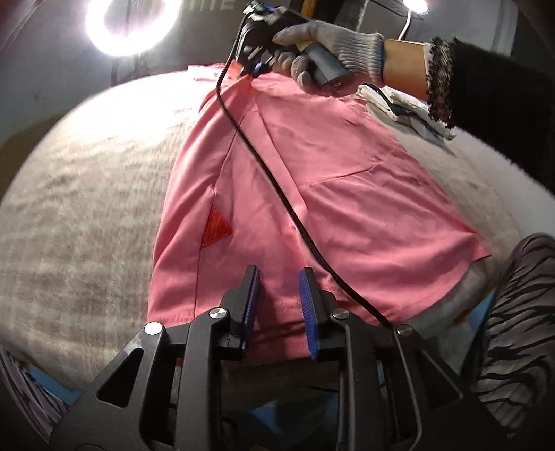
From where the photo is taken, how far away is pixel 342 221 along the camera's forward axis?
17.3 cm

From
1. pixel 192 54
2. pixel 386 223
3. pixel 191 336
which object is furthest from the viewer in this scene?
pixel 192 54

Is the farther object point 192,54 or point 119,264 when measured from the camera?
point 192,54

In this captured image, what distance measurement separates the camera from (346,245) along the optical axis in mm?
162

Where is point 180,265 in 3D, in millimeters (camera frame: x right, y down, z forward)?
(-64, 29, 134)

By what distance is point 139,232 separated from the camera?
0.14 m

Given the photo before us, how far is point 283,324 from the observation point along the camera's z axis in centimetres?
12.2

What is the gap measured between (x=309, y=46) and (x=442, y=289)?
0.871ft

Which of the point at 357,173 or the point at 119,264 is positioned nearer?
the point at 119,264

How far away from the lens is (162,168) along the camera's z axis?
18.4 centimetres

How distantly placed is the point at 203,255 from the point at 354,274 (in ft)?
0.36

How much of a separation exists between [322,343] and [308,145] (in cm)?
20.3

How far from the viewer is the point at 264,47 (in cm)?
17.5

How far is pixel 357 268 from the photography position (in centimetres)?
15.2

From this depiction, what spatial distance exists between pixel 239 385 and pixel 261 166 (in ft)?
0.58

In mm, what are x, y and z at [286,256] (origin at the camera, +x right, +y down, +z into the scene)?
(7, 25, 152)

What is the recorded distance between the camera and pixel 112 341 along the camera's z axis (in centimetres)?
9.1
